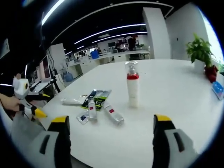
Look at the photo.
Estimate depth: the table @ x=168, y=87. 29.8 centimeters.
From the camera's viewpoint, is pixel x=123, y=37 closer in than pixel x=124, y=102? Nope.
Could you tell me how far apart the table @ x=168, y=87 and pixel x=110, y=98 really are? 31.0 centimeters.
Depth-wise, which is further back, pixel x=110, y=98 or pixel x=78, y=50? Pixel x=78, y=50.
Camera distance of pixel x=162, y=111? 20.1 centimeters.
